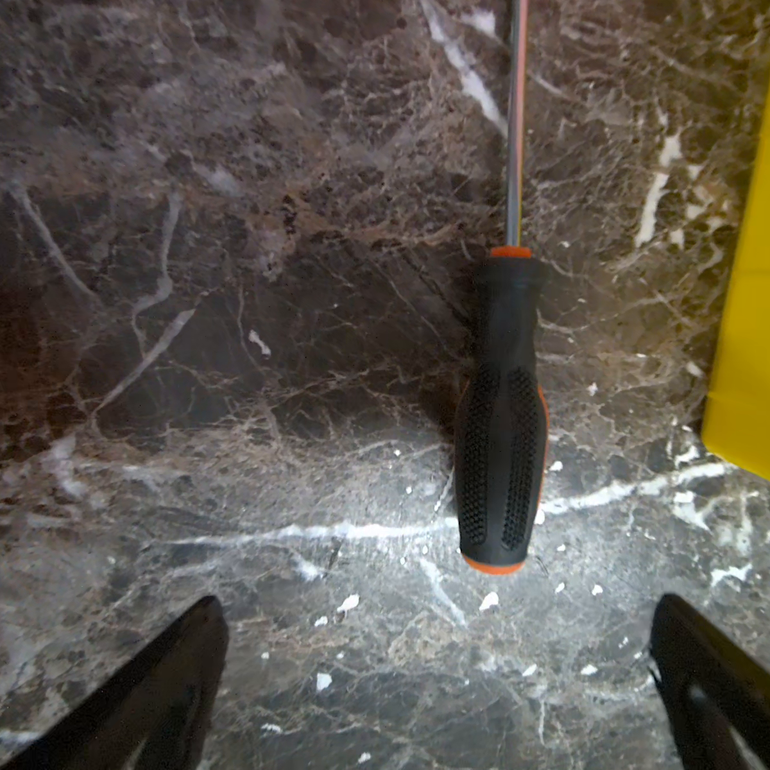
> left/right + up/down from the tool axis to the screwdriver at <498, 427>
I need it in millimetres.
right: 20mm, up: 15mm
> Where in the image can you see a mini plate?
I don't see the mini plate anywhere in the frame.
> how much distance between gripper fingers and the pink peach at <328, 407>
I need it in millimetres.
I can't spot any pink peach.
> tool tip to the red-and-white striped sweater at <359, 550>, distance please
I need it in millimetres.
I don't see a red-and-white striped sweater.
